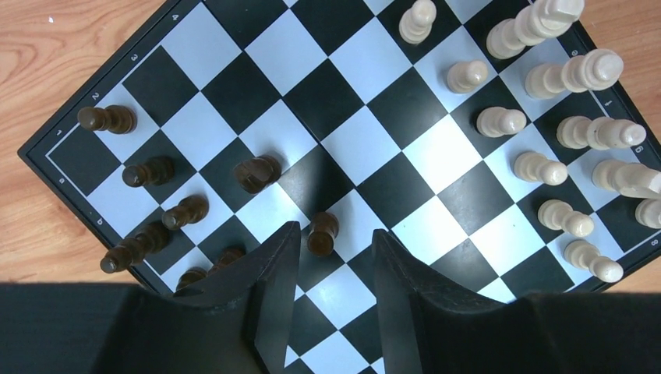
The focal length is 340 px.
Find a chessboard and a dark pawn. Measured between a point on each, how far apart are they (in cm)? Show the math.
Chessboard: at (290, 79), depth ≈ 17.9 cm
Dark pawn: at (150, 239), depth ≈ 18.4 cm
Difference across the image ≈ 11.6 cm
Depth difference = 18.4 - 17.9 = 0.5 cm
Straight-line distance = √(difference across the image² + depth difference²) = √(11.6² + 0.5²) = 11.6 cm
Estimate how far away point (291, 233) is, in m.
0.124
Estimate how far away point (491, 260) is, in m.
0.194
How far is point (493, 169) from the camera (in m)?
0.183
